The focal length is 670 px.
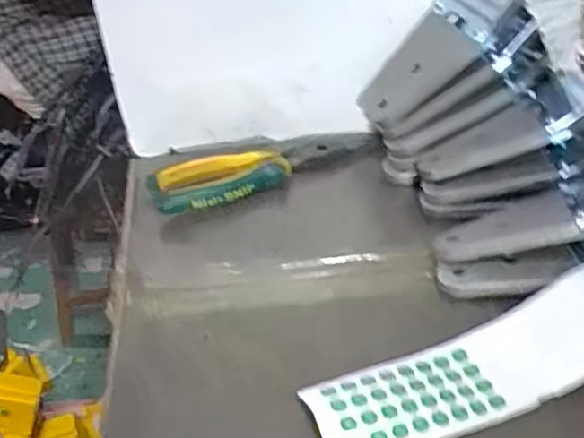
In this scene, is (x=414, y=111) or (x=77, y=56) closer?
(x=414, y=111)

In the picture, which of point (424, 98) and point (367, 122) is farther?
point (367, 122)

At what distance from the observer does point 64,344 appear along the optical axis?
149.4 centimetres

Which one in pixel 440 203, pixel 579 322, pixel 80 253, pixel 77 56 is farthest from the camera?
pixel 80 253

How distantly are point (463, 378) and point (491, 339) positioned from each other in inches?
1.37

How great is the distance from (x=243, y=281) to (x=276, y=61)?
18.3 cm

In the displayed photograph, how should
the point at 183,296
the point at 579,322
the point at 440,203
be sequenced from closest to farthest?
the point at 579,322 < the point at 183,296 < the point at 440,203

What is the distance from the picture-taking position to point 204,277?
47.6cm

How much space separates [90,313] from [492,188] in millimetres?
1192

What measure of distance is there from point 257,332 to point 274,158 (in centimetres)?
17.1

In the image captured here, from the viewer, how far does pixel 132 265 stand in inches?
19.63

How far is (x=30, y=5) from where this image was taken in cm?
105.3

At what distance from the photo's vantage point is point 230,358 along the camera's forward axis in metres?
0.427

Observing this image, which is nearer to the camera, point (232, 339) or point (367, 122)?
point (232, 339)

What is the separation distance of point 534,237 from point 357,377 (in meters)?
0.152

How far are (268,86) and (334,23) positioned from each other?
0.079 metres

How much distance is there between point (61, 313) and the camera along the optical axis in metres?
1.521

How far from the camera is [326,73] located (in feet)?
1.845

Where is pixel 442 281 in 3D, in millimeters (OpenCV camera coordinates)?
(104, 43, 461)

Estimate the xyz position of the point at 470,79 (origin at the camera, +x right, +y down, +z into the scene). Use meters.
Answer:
(0.135, -0.105, 0.509)

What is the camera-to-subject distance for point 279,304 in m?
0.454

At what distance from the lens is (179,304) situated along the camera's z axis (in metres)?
0.456

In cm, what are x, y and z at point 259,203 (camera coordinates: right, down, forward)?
(-2.6, -1.2, 54.8)
